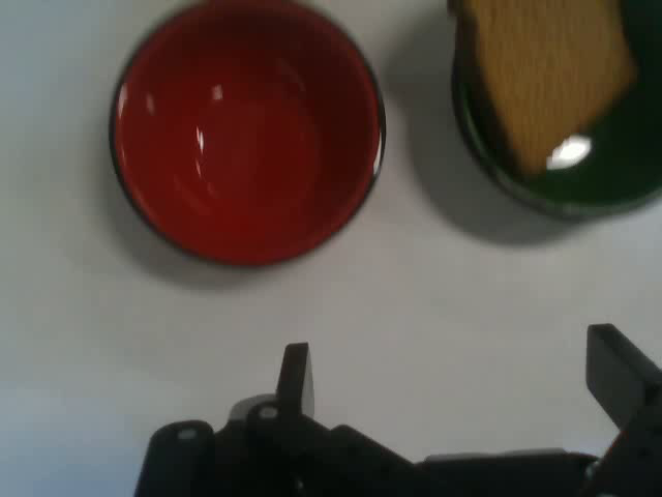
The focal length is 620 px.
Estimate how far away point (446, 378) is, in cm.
38.7
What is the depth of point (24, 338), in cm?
38.0
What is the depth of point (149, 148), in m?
0.357
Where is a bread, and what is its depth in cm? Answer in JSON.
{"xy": [545, 64], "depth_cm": 34.3}
